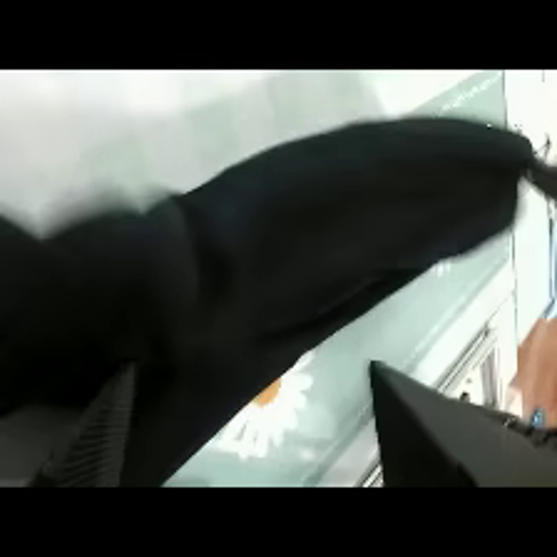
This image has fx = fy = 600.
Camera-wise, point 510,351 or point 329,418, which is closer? Point 329,418
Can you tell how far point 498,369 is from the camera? 80.0 centimetres
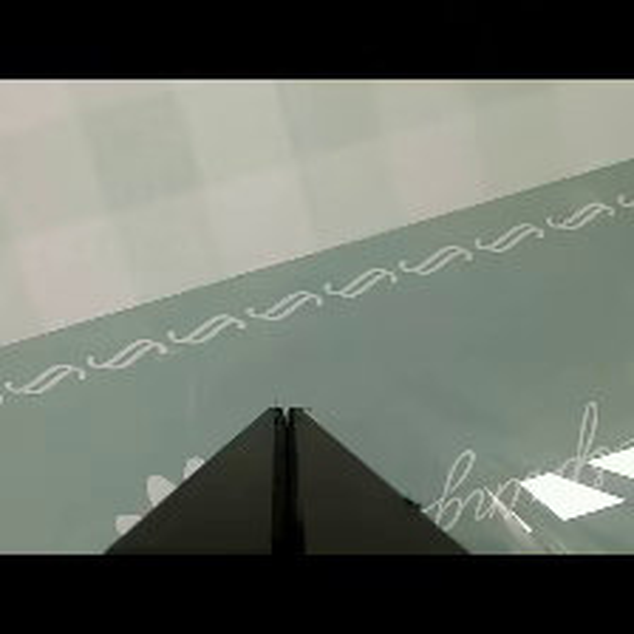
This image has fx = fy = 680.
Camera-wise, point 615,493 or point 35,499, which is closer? Point 35,499
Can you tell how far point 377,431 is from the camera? 30.8 centimetres
